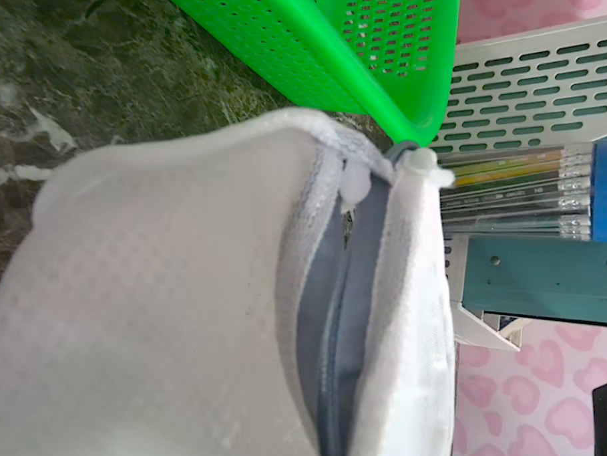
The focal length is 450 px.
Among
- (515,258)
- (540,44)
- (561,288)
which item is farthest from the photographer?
(540,44)

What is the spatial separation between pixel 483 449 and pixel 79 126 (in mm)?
761

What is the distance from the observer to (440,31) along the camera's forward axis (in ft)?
1.044

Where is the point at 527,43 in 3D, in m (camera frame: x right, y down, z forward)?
(0.214, -0.163, 0.417)

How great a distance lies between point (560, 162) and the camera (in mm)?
297

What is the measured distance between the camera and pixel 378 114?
0.238 meters

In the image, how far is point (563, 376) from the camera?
66.7 centimetres

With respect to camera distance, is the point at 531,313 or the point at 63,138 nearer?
the point at 63,138

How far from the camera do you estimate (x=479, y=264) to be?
1.254ft

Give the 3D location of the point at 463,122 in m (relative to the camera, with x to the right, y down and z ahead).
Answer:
(0.159, -0.097, 0.434)

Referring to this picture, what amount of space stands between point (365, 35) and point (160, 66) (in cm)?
16.9

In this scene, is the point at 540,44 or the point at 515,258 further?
the point at 540,44

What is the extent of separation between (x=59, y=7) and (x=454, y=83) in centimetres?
36.1

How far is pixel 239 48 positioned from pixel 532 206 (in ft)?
0.719

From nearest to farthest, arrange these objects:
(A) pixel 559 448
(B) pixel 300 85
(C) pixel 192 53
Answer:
(C) pixel 192 53
(B) pixel 300 85
(A) pixel 559 448

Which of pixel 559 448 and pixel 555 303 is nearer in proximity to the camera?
pixel 555 303

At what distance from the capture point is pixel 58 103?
0.667ft

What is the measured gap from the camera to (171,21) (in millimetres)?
249

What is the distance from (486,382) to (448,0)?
2.006 ft

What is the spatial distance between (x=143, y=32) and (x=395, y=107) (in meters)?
0.133

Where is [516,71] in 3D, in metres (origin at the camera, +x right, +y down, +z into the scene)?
(0.205, -0.139, 0.420)

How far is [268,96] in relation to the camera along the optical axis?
0.310 metres

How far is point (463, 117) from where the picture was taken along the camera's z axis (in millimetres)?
440
